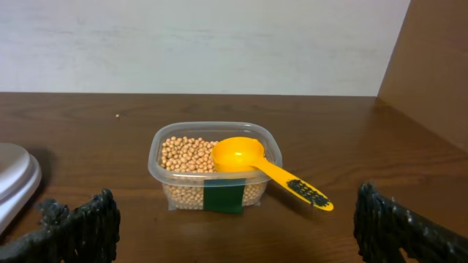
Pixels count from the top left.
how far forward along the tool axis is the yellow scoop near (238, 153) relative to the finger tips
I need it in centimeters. 18.4 cm
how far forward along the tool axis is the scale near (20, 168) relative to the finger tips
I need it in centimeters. 17.0 cm
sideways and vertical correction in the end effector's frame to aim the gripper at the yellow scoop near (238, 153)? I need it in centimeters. 0.7 cm to the right and 7.7 cm down
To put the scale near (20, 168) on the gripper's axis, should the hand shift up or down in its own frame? Down
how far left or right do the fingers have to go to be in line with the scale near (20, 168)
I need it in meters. 0.262 m to the left
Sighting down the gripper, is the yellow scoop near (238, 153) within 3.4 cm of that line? No
